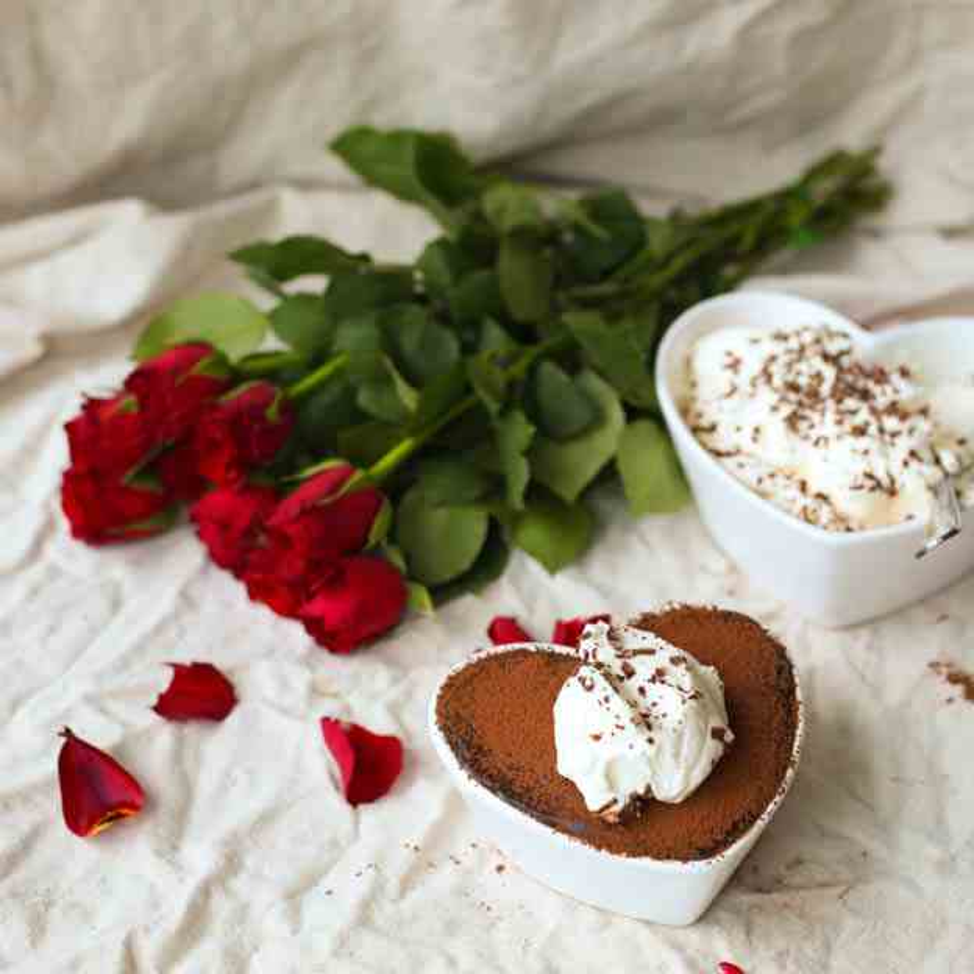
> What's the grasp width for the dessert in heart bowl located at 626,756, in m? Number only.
0.102
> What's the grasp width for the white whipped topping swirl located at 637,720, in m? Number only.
0.048
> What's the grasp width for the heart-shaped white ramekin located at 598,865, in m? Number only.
0.093
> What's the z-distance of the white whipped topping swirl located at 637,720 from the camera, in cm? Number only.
60.0
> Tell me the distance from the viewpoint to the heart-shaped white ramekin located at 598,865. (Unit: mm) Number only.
607
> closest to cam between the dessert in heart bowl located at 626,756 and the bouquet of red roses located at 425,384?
dessert in heart bowl
